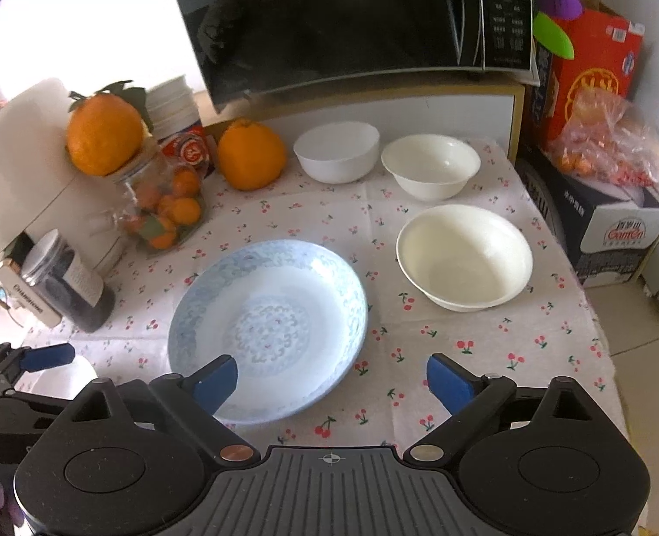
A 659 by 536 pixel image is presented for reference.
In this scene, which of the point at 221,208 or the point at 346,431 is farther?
the point at 221,208

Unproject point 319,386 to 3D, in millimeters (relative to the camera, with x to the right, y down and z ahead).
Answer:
(-7, 87, 228)

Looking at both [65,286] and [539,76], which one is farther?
[539,76]

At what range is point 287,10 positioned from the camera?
0.300 metres

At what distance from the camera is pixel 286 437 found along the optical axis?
0.710 feet

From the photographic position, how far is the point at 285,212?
390 mm

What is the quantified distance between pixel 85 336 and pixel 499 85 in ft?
2.237

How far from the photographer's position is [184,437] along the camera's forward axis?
0.203 ft

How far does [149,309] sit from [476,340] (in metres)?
0.335

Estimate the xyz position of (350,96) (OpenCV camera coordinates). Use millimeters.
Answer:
(30, -251, 429)

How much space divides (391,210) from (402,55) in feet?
0.687

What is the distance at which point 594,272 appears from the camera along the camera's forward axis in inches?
20.42

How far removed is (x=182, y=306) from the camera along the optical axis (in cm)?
28.3

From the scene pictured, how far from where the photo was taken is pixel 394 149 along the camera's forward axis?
1.243 feet

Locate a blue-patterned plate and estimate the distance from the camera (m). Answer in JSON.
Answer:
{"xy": [269, 323], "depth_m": 0.282}

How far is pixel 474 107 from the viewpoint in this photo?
0.424 meters

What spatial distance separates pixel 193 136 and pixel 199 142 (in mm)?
15

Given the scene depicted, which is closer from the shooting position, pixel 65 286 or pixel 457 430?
pixel 457 430
